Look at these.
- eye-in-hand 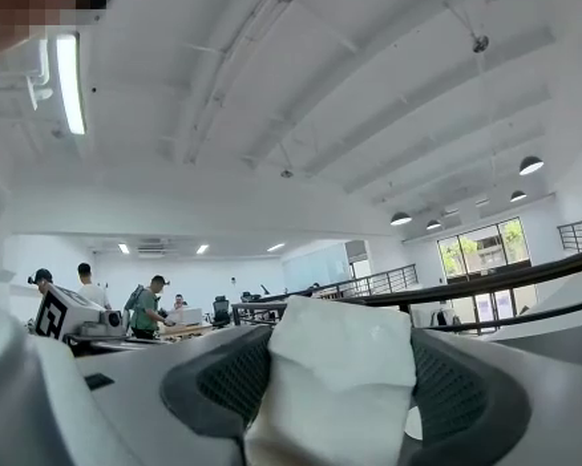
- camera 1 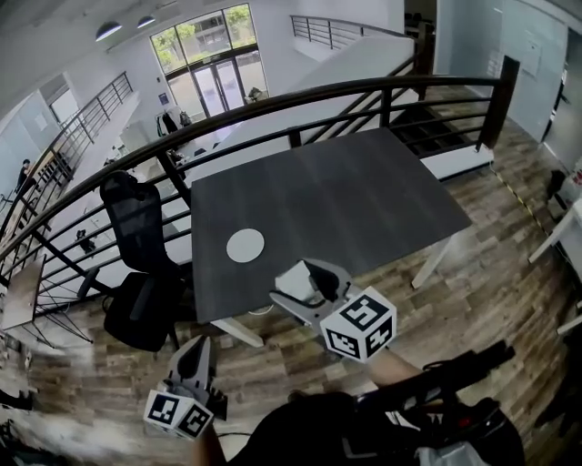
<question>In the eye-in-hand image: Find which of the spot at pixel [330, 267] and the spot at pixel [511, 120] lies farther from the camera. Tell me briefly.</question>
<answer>The spot at pixel [330, 267], I'd say.</answer>
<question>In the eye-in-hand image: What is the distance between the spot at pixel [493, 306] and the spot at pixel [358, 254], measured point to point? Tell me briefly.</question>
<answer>Roughly 20.3 ft in a straight line.</answer>
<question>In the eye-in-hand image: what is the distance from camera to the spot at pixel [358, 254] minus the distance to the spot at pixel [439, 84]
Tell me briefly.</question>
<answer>Just about 12.2 ft.</answer>
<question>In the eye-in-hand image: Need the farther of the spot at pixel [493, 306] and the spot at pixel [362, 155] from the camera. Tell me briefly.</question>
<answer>It would be the spot at pixel [493, 306].</answer>
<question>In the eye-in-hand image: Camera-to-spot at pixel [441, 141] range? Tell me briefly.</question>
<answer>The depth is 11.3 ft.</answer>
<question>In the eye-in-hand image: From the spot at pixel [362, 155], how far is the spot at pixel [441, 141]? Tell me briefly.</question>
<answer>Just about 6.3 ft.</answer>
